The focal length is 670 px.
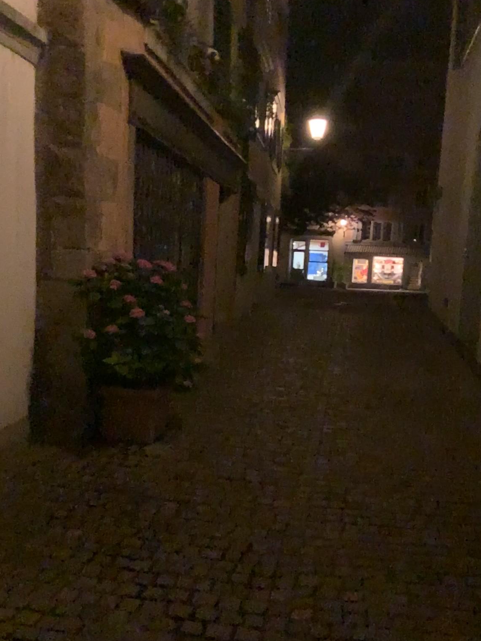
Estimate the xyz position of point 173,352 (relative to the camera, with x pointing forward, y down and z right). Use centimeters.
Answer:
(469, 23, -47)

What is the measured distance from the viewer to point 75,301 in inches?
180

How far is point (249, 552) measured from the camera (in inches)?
128

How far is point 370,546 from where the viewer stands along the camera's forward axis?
3321 mm

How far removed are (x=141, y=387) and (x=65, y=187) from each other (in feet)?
4.79

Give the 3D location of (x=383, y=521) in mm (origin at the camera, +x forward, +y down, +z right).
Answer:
(3611, 1083, 770)

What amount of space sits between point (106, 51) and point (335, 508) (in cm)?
343

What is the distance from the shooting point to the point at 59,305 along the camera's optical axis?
454cm

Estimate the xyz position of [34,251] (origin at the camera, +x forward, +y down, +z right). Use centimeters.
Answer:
(445, -46, -136)

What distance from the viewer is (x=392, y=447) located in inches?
188

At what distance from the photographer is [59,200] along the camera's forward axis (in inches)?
177

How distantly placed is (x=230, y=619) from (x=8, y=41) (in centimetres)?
340

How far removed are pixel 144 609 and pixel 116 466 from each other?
5.30 feet

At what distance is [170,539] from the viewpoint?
333cm

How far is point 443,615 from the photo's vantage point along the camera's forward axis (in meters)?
2.70

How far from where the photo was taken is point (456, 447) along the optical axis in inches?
188
